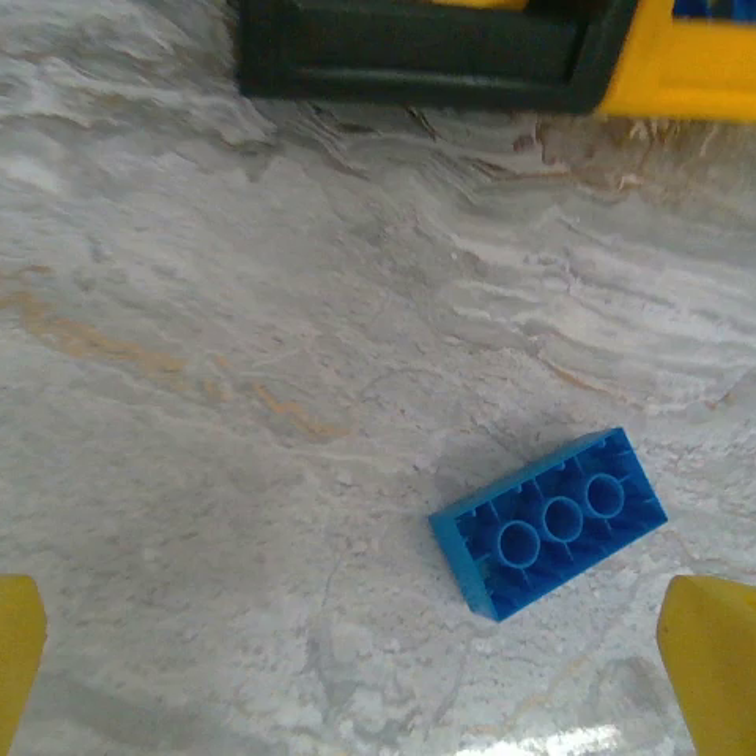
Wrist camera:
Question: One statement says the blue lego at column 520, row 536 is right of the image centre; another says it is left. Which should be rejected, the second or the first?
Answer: the second

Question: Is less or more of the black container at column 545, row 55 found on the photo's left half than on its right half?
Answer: less

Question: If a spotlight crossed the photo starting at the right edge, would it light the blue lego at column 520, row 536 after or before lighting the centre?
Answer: before

